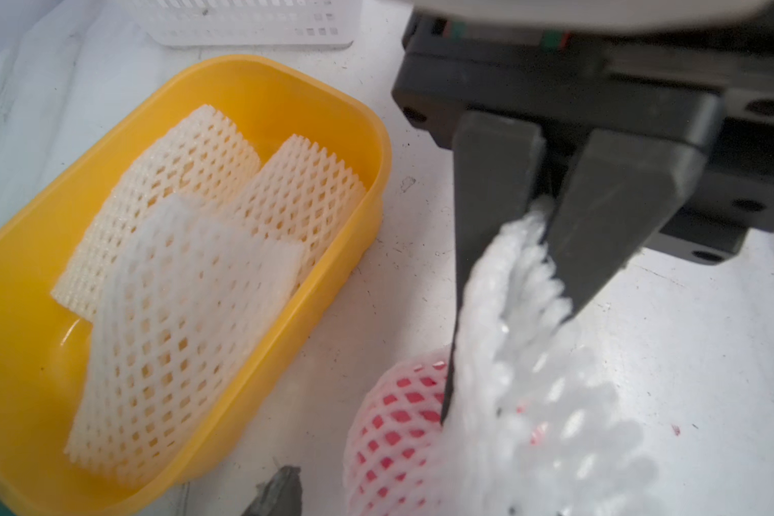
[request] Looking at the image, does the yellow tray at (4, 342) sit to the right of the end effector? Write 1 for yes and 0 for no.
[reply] 0
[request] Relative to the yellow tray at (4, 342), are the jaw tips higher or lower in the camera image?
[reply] lower
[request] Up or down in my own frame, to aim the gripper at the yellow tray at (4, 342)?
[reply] down
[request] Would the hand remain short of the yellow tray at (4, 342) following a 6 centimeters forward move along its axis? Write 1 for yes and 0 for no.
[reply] 1
